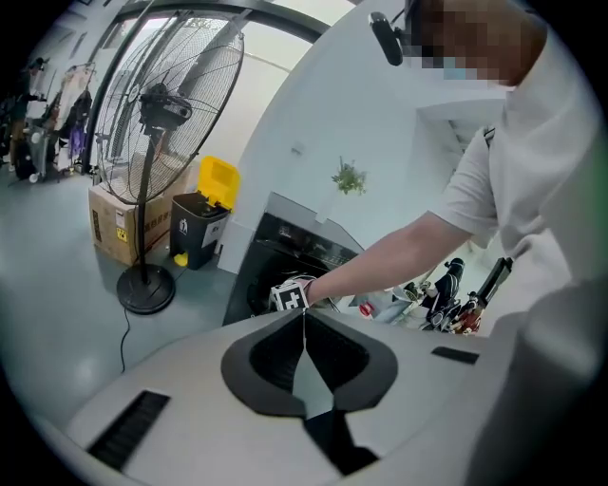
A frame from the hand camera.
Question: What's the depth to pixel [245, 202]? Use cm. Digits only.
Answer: 110.0

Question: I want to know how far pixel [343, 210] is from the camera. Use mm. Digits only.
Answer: 1302

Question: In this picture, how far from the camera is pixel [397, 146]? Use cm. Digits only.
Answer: 108.5

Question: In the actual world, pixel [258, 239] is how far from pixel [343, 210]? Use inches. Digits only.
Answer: 38.8

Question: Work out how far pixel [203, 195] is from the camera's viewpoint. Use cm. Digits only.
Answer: 103.1

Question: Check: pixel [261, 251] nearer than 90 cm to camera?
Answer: Yes.

